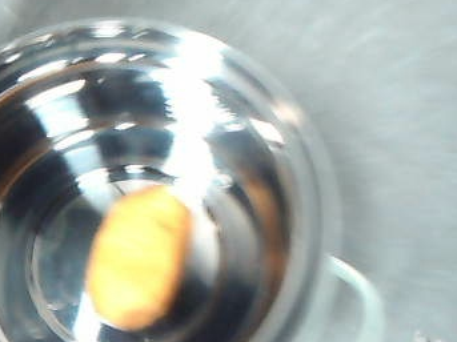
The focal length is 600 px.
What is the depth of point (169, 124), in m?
0.395
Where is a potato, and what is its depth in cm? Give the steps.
Location: (141, 256)
Endpoints: (120, 329), (157, 185)
Size in pixels = sqrt((157 - 120)**2 + (329 - 185)**2) = 149 px
Actual size ~ 8.9 cm
Distance = focal length * actual size / size in pixels = 600 * 8.9 / 149 = 35.8 cm
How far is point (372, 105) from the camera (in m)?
0.485
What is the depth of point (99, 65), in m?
0.359
